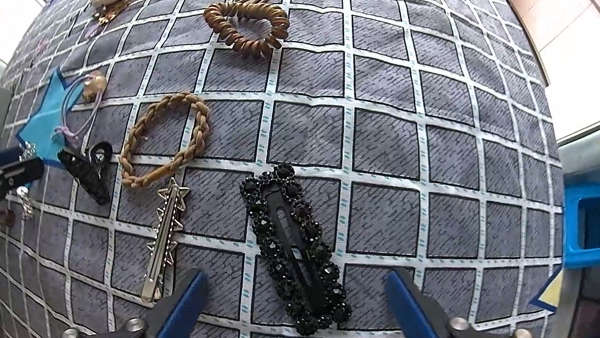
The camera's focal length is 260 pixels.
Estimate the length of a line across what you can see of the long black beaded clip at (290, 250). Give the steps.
Actual size ≈ 2.8 cm
Opposite edges: (267, 261), (321, 238)
Size in pixels = √((321 − 267)² + (261 − 238)²) = 59 px
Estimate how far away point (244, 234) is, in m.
0.121
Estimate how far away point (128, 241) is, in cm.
12.1
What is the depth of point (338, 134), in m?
0.126
